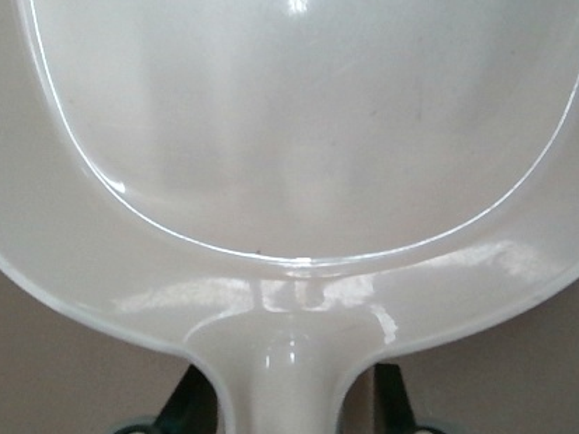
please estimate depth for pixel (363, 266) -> Pixel (363, 266) is at a depth of 7.7 in.
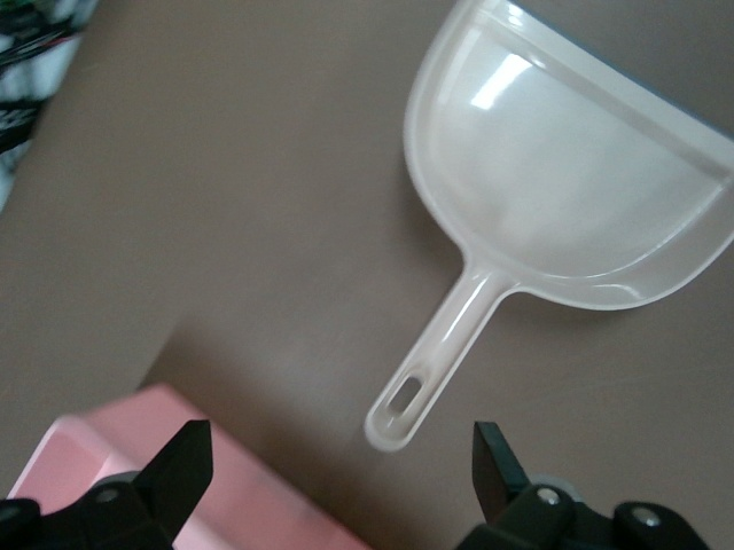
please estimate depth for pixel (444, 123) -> Pixel (444, 123) is at a depth of 12.8 in.
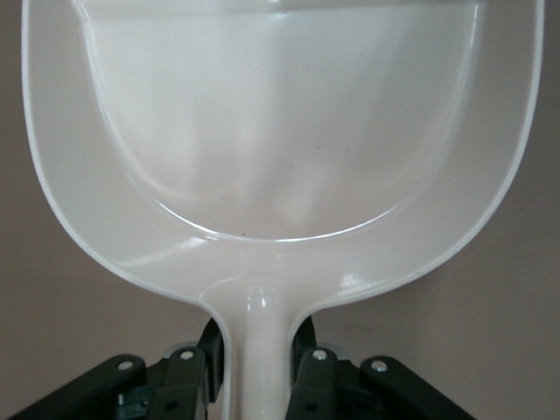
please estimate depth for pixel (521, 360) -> Pixel (521, 360) is at a depth of 10.3 in.
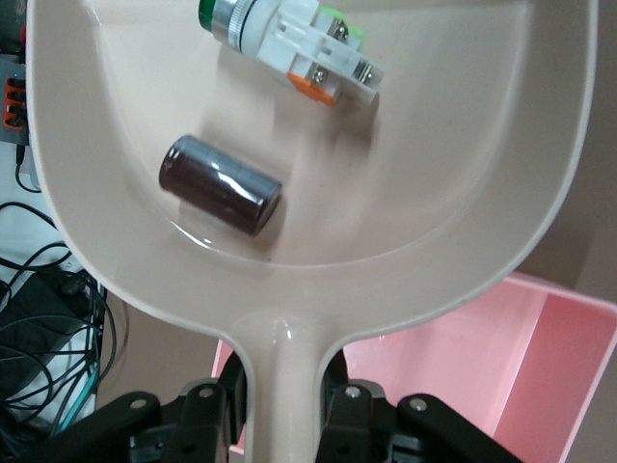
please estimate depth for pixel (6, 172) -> Pixel (6, 172) is at a depth of 18.9 in.
